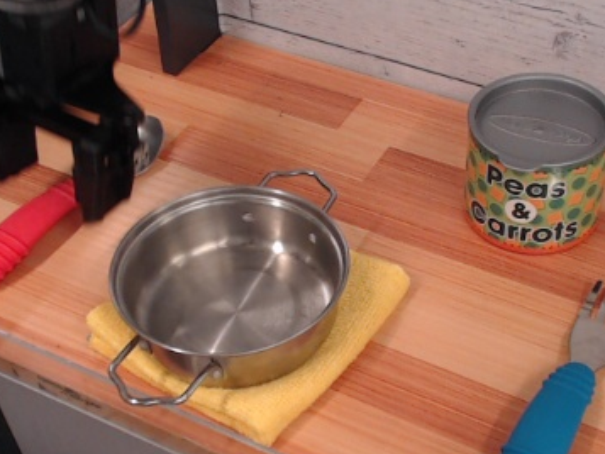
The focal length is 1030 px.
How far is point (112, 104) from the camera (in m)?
0.45
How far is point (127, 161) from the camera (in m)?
0.45
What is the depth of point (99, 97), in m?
0.45
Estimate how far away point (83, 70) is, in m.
0.46
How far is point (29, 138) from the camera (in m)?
0.51
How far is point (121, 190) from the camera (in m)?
0.49
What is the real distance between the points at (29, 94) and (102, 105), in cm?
3.3
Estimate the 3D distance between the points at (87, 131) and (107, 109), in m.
0.02
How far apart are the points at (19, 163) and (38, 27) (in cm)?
10.4
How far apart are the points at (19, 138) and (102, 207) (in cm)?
6.6
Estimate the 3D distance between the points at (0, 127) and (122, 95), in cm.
7.4
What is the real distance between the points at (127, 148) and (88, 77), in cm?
3.8
